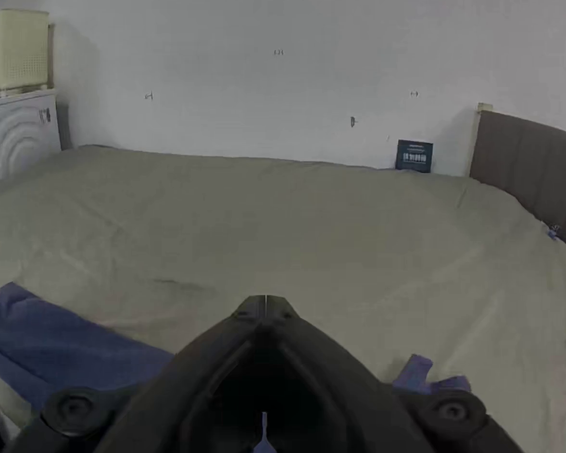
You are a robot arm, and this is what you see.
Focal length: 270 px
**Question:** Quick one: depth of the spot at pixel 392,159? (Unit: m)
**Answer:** 1.153

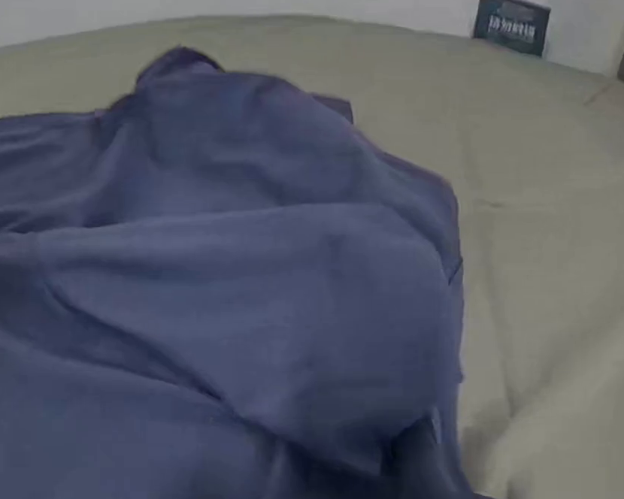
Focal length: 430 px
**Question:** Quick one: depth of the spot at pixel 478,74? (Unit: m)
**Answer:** 0.554

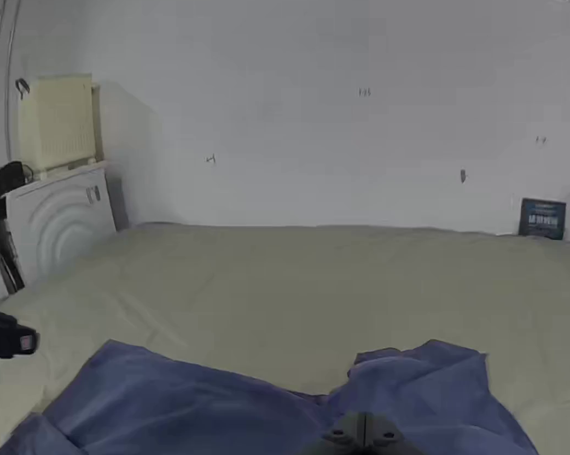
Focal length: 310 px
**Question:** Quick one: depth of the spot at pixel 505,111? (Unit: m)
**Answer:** 0.797

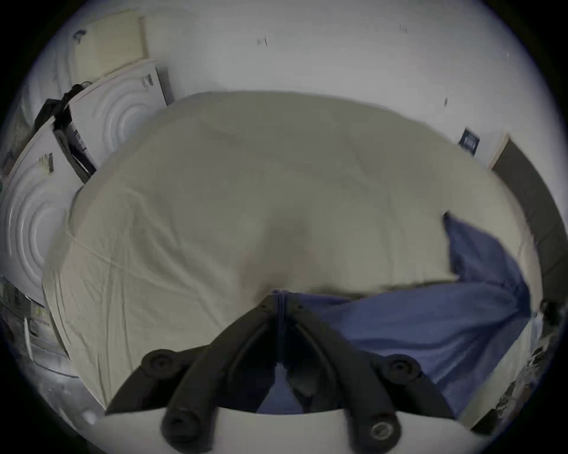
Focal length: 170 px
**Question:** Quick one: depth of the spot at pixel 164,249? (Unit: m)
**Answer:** 0.184

